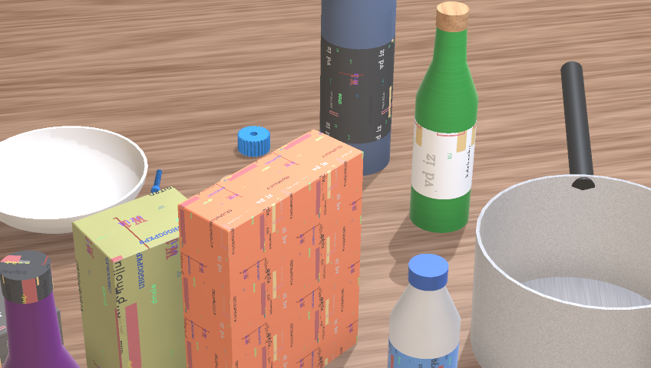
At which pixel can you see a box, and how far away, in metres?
(132,284), 1.081 metres

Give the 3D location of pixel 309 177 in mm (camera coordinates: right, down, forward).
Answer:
(-12, -5, 1076)

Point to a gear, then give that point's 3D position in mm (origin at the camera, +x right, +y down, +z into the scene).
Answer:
(253, 141), at (-77, -46, 1473)

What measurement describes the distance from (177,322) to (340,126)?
0.367 m

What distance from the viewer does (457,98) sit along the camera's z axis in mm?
1288

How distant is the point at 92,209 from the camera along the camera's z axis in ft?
4.543

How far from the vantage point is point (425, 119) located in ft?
4.279

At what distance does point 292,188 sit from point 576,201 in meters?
0.320

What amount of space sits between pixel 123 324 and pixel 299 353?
0.152 metres

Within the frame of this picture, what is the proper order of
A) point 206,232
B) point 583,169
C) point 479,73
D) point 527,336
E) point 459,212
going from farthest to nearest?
point 479,73 > point 459,212 > point 583,169 > point 527,336 > point 206,232

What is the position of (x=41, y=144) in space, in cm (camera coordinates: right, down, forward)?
(-29.8, -4.1, 144.0)

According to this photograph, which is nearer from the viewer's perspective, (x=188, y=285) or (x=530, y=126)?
(x=188, y=285)

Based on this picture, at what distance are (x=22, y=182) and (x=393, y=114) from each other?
0.424 m

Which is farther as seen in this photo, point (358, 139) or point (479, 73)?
point (479, 73)

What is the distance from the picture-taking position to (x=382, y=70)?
1.394 metres

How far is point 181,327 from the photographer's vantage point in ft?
3.727

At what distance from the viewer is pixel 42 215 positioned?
1374mm

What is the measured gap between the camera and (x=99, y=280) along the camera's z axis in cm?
109.4

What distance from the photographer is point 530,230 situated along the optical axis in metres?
1.261
